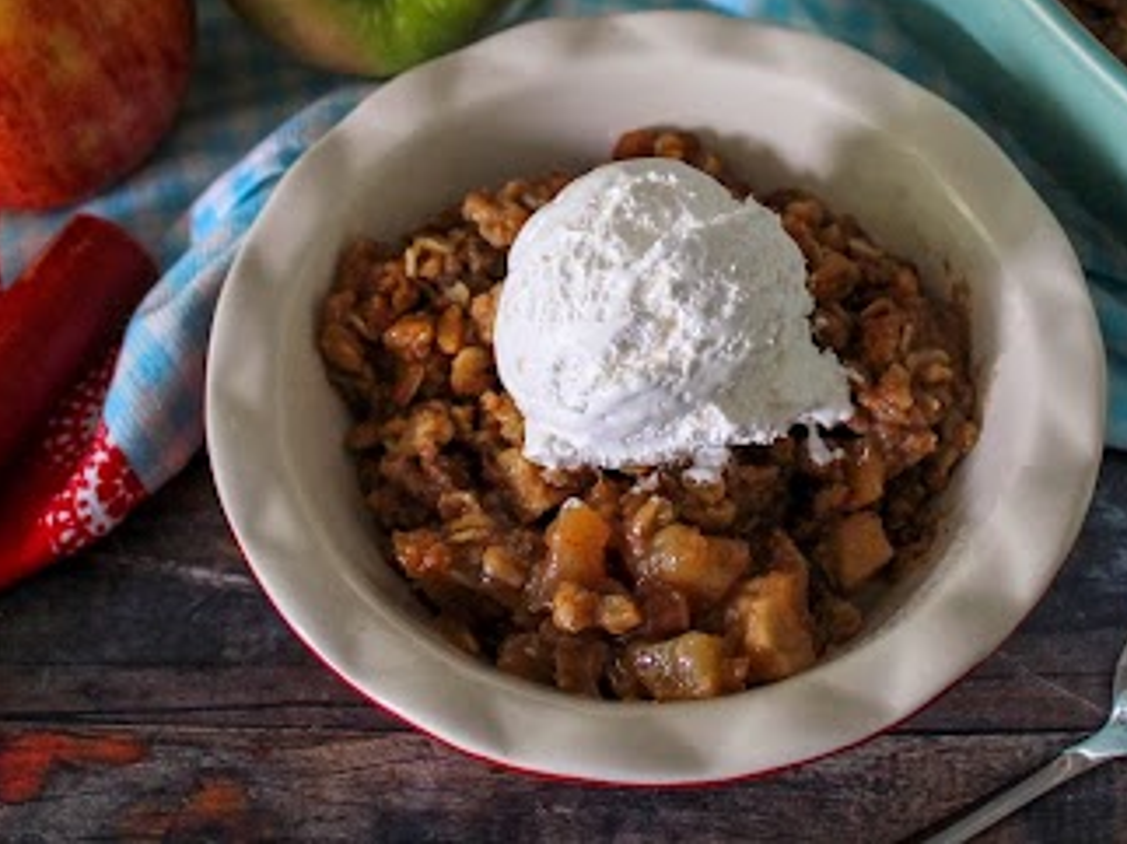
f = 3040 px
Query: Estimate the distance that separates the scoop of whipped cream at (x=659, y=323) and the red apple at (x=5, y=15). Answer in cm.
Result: About 15.0cm, straight-line.
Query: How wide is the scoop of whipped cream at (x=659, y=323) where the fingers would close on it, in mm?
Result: It's about 64mm across.
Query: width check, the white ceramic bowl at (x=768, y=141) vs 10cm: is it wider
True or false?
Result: True.
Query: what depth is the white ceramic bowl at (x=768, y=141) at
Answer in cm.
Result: Estimated at 60.6cm.
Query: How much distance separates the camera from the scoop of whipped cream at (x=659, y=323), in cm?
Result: Roughly 54.6cm from the viewpoint.
